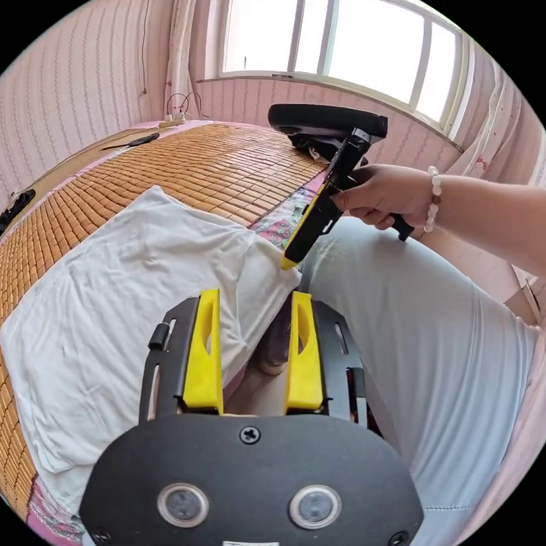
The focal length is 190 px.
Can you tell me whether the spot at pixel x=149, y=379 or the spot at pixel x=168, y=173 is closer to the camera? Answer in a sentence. Of the spot at pixel x=149, y=379 and the spot at pixel x=168, y=173, the shallower in depth is the spot at pixel x=149, y=379.
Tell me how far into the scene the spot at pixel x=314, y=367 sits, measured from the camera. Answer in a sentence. Looking through the camera, the spot at pixel x=314, y=367 is about 7.1 centimetres away.
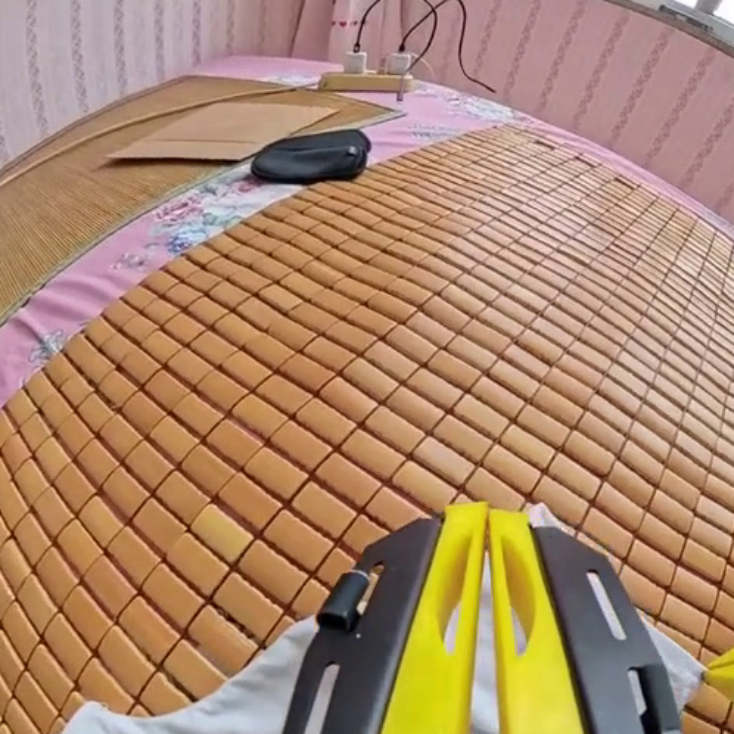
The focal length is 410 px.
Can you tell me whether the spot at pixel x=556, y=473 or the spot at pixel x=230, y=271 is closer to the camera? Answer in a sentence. Of the spot at pixel x=556, y=473 and the spot at pixel x=230, y=271, the shallower in depth is the spot at pixel x=556, y=473.
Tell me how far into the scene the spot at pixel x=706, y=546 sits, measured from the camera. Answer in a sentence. Looking through the camera, the spot at pixel x=706, y=546 is about 17.1 centimetres away.
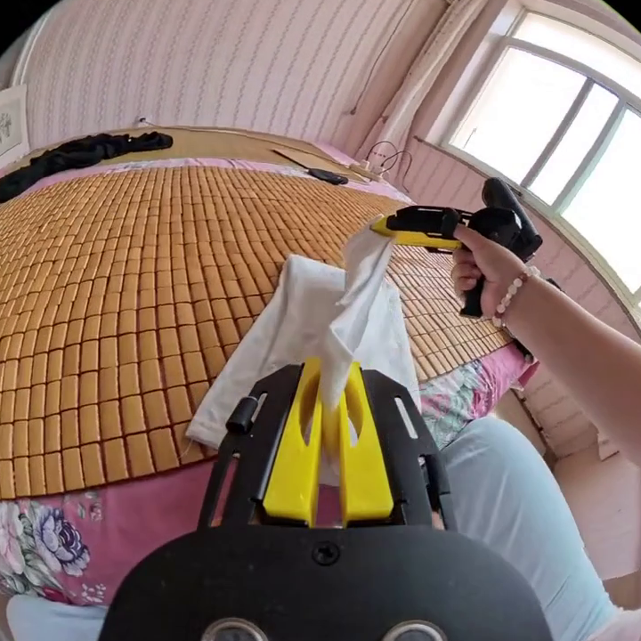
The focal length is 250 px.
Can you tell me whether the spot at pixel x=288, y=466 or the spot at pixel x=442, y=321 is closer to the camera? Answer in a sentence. Of the spot at pixel x=288, y=466 and the spot at pixel x=442, y=321, the shallower in depth is the spot at pixel x=288, y=466.
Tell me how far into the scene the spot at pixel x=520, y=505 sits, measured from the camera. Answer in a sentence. Looking through the camera, the spot at pixel x=520, y=505 is about 18.1 centimetres away.
